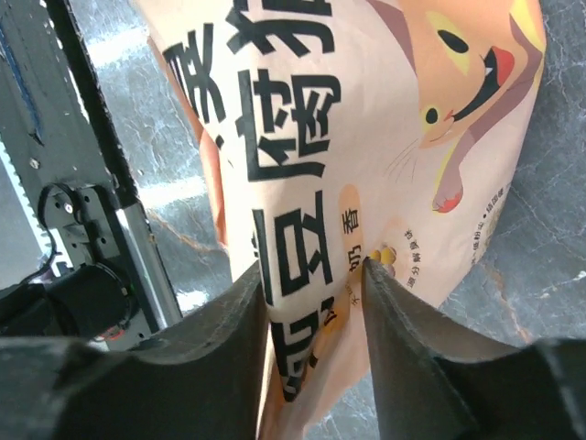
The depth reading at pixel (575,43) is 7.7in.
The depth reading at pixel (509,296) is 9.9in.
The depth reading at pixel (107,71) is 12.8in.
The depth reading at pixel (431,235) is 6.8in.
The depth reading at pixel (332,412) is 13.6in.
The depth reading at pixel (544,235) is 9.1in.
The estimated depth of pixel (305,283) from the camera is 4.7in.
